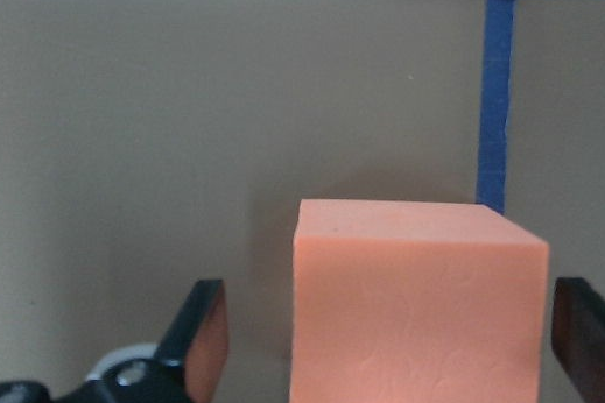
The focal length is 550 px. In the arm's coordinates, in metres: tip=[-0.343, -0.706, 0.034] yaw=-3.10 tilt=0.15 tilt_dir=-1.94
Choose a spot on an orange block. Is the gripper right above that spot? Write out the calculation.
Orange block: pixel (421, 296)
Spot straight below the gripper: (388, 293)
Error right in the picture ≈ 0.004 m
Error up in the picture ≈ 0.008 m
Picture right, in the arm's axes = (cos(yaw), sin(yaw)) = (cos(-3.10), sin(-3.10)) = (-0.999, -0.042)
Picture up, in the arm's axes = (-sin(yaw), cos(yaw)) = (0.042, -0.999)
Move = error right × picture right + error up × picture up = 0.004 × (-0.999, -0.042) + 0.008 × (0.042, -0.999) = (-0.004, -0.008) m
New position = tip + move = (-0.343, -0.706) + (-0.004, -0.008) = (-0.347, -0.714) m
Distance to move = √((-0.004)² + (-0.008)²) = 0.009 m
Lined up (within 0.02 m)? 0.009 < 0.02, so yes
